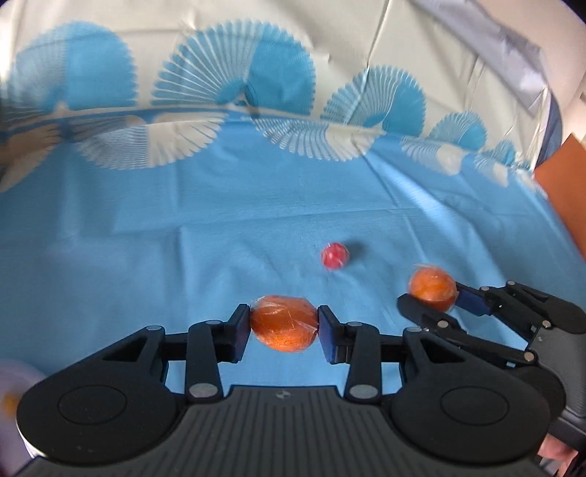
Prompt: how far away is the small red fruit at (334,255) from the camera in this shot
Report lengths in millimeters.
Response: About 289 millimeters.

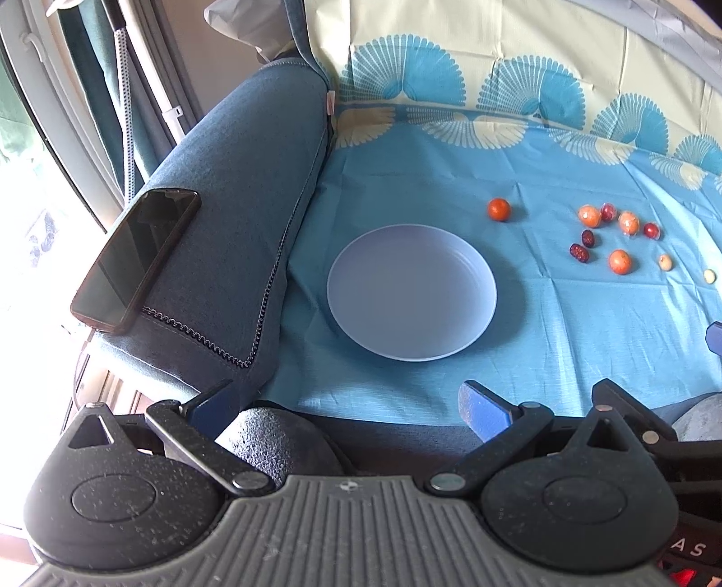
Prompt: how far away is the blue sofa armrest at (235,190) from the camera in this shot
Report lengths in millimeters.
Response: About 343 millimeters.

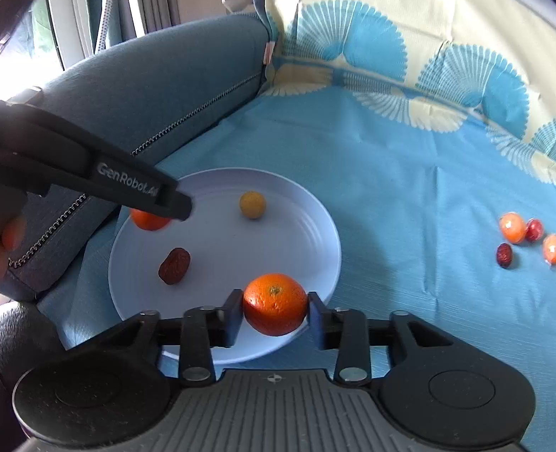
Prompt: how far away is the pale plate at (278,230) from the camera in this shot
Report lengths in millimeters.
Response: About 247 millimeters.

